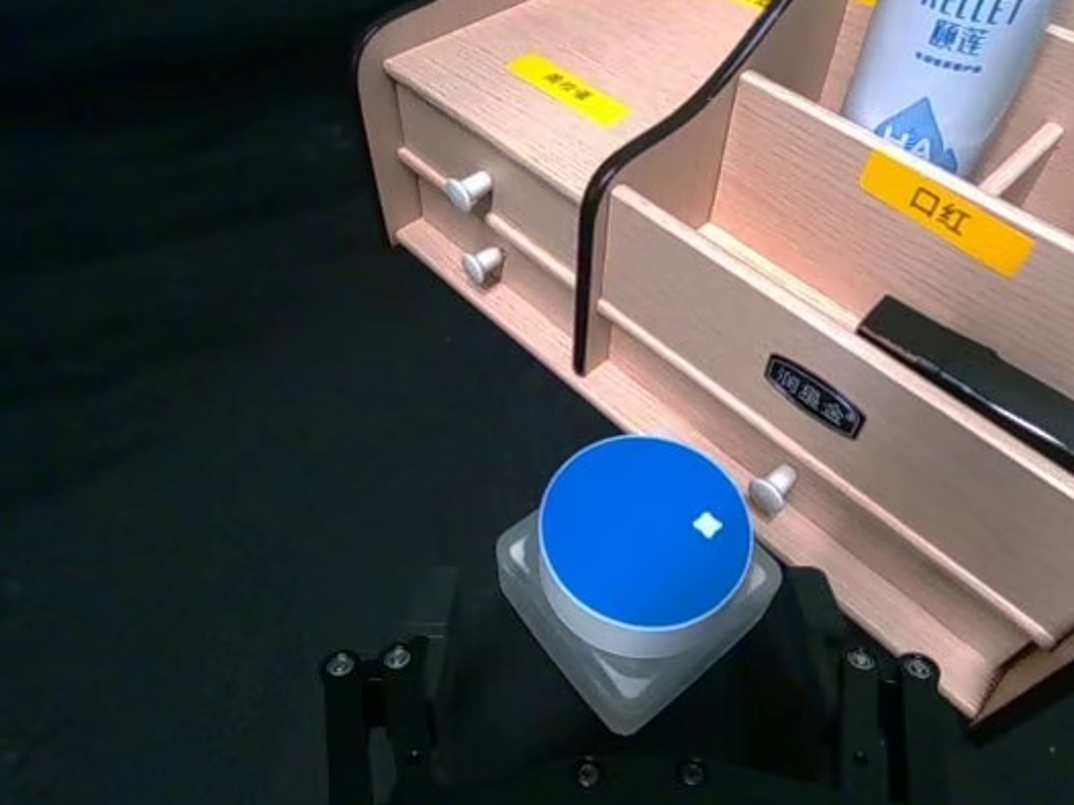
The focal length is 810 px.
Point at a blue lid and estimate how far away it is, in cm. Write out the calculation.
Pixel: (646, 532)
Endpoints: (540, 531), (752, 531)
Size in pixels = 752 - 540 = 212 px
Actual size ≈ 5.3 cm
Depth = focal length × actual size / size in pixels = 810 × 5.3 / 212 = 20.2 cm
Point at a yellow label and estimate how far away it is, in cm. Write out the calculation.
Pixel: (891, 182)
Endpoints: (866, 166), (1026, 262)
Size in pixels = √((1026 - 866)² + (262 - 166)²) = 187 px
Actual size ≈ 5.0 cm
Depth = focal length × actual size / size in pixels = 810 × 5.0 / 187 = 21.7 cm
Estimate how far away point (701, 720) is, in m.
0.224
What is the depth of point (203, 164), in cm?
37.2
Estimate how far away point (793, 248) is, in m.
0.267
